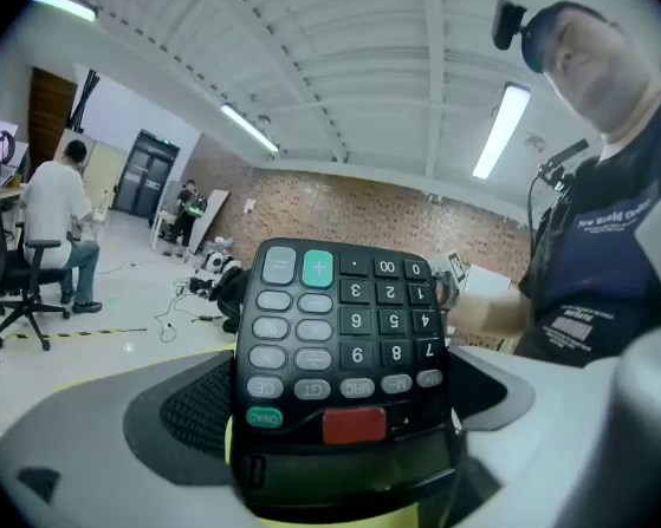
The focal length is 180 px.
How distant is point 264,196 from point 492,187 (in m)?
4.14

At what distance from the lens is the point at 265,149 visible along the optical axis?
140.17 inches

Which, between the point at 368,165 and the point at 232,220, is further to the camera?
the point at 232,220

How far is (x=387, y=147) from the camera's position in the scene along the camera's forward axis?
7.692ft

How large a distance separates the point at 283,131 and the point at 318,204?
5.081 feet

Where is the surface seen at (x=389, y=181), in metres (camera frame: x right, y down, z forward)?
(0.900, -1.282, 2.531)

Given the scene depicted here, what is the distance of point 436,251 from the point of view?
2.22 m

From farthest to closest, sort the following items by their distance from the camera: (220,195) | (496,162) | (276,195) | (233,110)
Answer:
1. (220,195)
2. (276,195)
3. (233,110)
4. (496,162)

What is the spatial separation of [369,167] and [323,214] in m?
1.10

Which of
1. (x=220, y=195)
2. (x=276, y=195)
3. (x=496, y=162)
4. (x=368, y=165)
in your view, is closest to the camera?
(x=496, y=162)

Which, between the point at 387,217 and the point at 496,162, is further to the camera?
the point at 387,217

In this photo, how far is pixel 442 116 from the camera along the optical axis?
55.04 inches

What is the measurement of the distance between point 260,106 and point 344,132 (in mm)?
1401

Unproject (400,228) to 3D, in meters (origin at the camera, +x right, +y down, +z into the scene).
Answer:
(1.004, -0.515, 2.451)

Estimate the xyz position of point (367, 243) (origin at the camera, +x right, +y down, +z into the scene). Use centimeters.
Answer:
(54.8, -30.2, 263.4)

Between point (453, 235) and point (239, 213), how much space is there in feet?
13.98

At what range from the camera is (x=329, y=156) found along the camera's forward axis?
10.034 feet

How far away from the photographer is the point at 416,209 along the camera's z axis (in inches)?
93.46

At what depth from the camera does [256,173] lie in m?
3.83

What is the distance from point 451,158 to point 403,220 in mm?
1125

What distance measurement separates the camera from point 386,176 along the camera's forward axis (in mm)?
2562

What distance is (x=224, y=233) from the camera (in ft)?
13.24

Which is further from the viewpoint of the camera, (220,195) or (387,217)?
(220,195)
